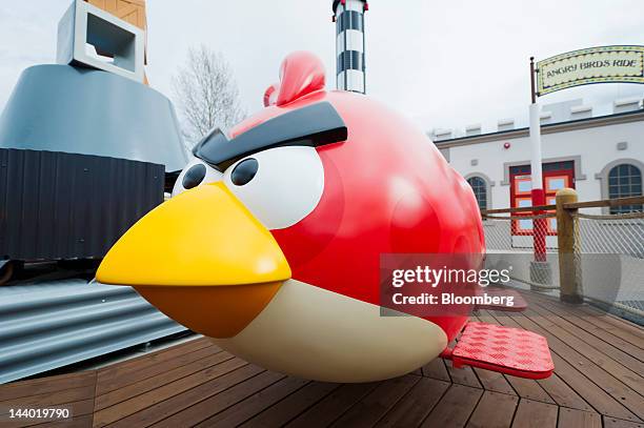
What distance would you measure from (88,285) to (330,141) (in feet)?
7.15

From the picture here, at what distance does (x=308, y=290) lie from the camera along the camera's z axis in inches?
37.3

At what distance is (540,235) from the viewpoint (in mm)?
4734

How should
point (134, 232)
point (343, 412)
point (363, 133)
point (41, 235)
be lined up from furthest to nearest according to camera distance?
1. point (41, 235)
2. point (343, 412)
3. point (363, 133)
4. point (134, 232)

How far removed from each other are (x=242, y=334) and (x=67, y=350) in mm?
1696

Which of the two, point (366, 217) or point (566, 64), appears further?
point (566, 64)

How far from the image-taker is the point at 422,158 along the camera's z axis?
1.15 m

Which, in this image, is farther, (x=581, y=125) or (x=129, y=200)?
(x=581, y=125)

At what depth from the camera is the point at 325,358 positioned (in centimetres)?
101

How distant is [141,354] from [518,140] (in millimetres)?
9741

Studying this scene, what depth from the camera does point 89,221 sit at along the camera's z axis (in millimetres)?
2611

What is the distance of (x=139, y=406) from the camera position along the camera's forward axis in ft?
5.32

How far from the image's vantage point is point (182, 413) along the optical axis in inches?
61.4

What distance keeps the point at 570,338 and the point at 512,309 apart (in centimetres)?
136

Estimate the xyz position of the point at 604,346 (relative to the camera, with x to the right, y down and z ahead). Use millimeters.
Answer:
(1928, 905, 2387)

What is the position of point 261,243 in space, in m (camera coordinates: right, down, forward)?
(-0.16, 0.08, 0.90)

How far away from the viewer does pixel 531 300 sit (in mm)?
3893

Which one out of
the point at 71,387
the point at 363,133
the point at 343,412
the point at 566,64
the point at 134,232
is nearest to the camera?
the point at 134,232

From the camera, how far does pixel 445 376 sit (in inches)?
74.7

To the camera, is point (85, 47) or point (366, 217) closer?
point (366, 217)

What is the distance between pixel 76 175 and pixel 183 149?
5.64 feet

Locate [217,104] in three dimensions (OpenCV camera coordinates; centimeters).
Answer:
(-308, -322, 1027)

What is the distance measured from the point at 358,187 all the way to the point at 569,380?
1.78 m
